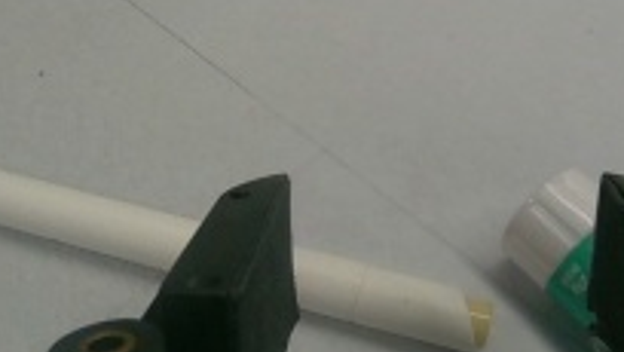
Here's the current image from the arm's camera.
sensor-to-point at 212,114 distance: 18.9 centimetres
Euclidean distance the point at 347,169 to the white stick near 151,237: 5.3 centimetres
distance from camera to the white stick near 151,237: 15.2 centimetres
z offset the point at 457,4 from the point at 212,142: 3.5 centimetres
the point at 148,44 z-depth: 20.8 centimetres
